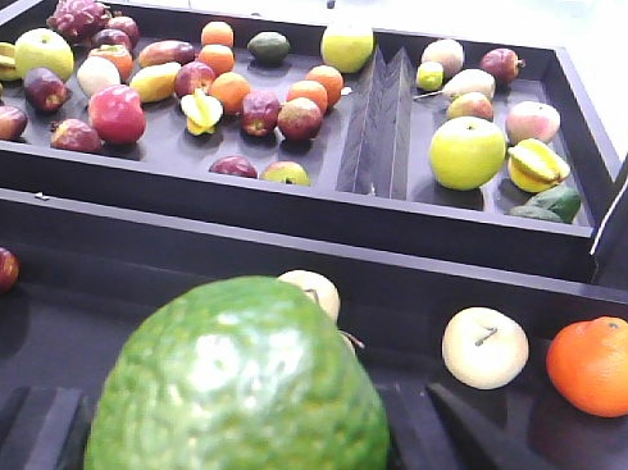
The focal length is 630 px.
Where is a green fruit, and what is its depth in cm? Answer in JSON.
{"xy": [240, 438], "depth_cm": 9.8}
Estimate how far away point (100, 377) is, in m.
0.687
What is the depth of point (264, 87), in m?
1.308
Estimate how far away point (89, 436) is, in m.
0.109
